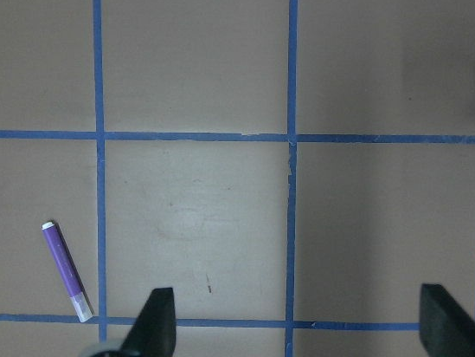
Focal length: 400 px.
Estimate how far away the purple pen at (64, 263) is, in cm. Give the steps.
Actual size ≈ 13.4 cm
Edges: (47, 222), (87, 318)
Size in pixels = √((87 − 47)² + (318 − 222)²) = 104 px
Distance from the camera = focal length × actual size ÷ size in pixels = 400 × 13.4 ÷ 104 = 51.5 cm
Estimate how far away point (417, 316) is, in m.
0.513
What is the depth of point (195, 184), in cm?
50.8
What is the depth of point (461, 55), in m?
0.491
